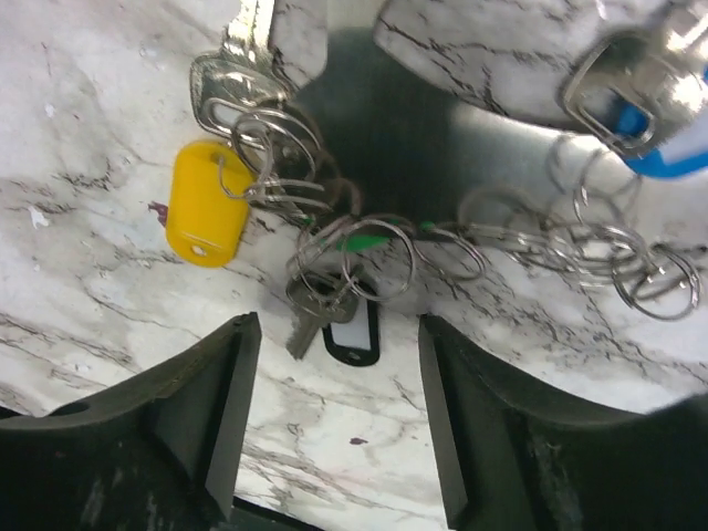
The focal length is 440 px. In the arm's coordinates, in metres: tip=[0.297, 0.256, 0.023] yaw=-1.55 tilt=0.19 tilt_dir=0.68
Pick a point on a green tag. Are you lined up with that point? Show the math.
Green tag: pixel (356, 241)
Spot straight below the gripper: (341, 319)
Error right in the picture ≈ 0.006 m
Error up in the picture ≈ 0.034 m
Picture right, in the arm's axes = (cos(yaw), sin(yaw)) = (cos(-1.55), sin(-1.55)) = (0.021, -1.000)
Picture up, in the arm's axes = (-sin(yaw), cos(yaw)) = (1.000, 0.021)
Move = error right × picture right + error up × picture up = 0.006 × (0.021, -1.000) + 0.034 × (1.000, 0.021) = (0.034, -0.005) m
Goal = tip + move = (0.297, 0.256) + (0.034, -0.005) = (0.331, 0.251) m
Distance to move = √(0.034² + (-0.005)²) = 0.034 m
Lined up (within 0.02 m)? 0.034 ≥ 0.02, so no
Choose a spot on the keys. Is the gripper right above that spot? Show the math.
Keys: pixel (313, 301)
Spot straight below the gripper: (341, 319)
Error right in the picture ≈ -0.010 m
Error up in the picture ≈ 0.007 m
Picture right, in the arm's axes = (cos(yaw), sin(yaw)) = (cos(-1.55), sin(-1.55)) = (0.021, -1.000)
Picture up, in the arm's axes = (-sin(yaw), cos(yaw)) = (1.000, 0.021)
Move = error right × picture right + error up × picture up = -0.010 × (0.021, -1.000) + 0.007 × (1.000, 0.021) = (0.007, 0.010) m
Goal = tip + move = (0.297, 0.256) + (0.007, 0.010) = (0.304, 0.266) m
Distance to move = √(0.007² + 0.010²) = 0.012 m
Lined up (within 0.02 m)? 0.012 < 0.02, so yes
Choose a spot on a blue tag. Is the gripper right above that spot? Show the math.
Blue tag: pixel (664, 155)
Spot straight below the gripper: (341, 319)
Error right in the picture ≈ 0.077 m
Error up in the picture ≈ 0.066 m
Picture right, in the arm's axes = (cos(yaw), sin(yaw)) = (cos(-1.55), sin(-1.55)) = (0.021, -1.000)
Picture up, in the arm's axes = (-sin(yaw), cos(yaw)) = (1.000, 0.021)
Move = error right × picture right + error up × picture up = 0.077 × (0.021, -1.000) + 0.066 × (1.000, 0.021) = (0.068, -0.076) m
Goal = tip + move = (0.297, 0.256) + (0.068, -0.076) = (0.365, 0.180) m
Distance to move = √(0.068² + (-0.076)²) = 0.102 m
Lined up (within 0.02 m)? 0.102 ≥ 0.02, so no
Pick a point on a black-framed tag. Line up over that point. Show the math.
Black-framed tag: pixel (352, 337)
Spot straight below the gripper: (341, 319)
Error right in the picture ≈ 0.003 m
Error up in the picture ≈ -0.015 m
Picture right, in the arm's axes = (cos(yaw), sin(yaw)) = (cos(-1.55), sin(-1.55)) = (0.021, -1.000)
Picture up, in the arm's axes = (-sin(yaw), cos(yaw)) = (1.000, 0.021)
Move = error right × picture right + error up × picture up = 0.003 × (0.021, -1.000) + (-0.015) × (1.000, 0.021) = (-0.015, -0.003) m
Goal = tip + move = (0.297, 0.256) + (-0.015, -0.003) = (0.282, 0.253) m
Distance to move = √((-0.015)² + (-0.003)²) = 0.015 m
Already lined up (within 0.02 m)? 0.015 < 0.02, so yes
